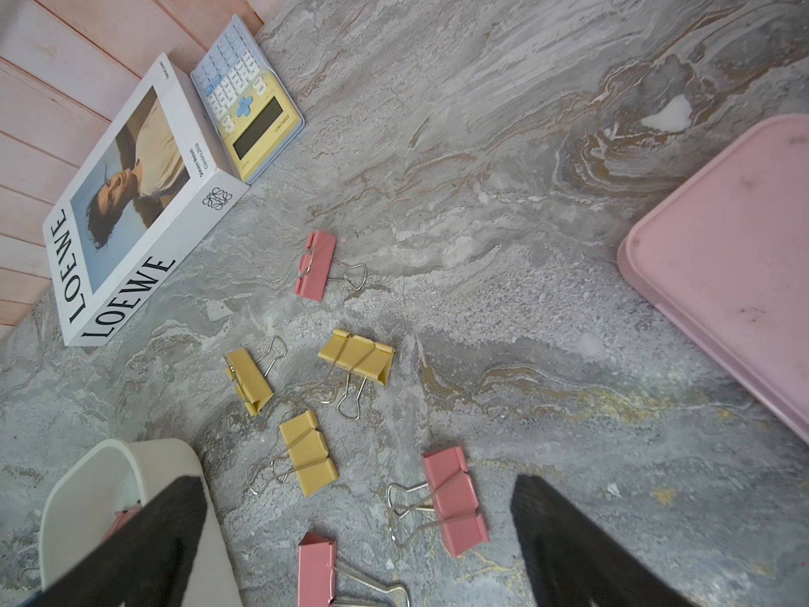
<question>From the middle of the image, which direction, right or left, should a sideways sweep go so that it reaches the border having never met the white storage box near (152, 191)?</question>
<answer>right</answer>
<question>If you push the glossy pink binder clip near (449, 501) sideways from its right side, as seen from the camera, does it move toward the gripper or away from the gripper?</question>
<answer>toward the gripper</answer>
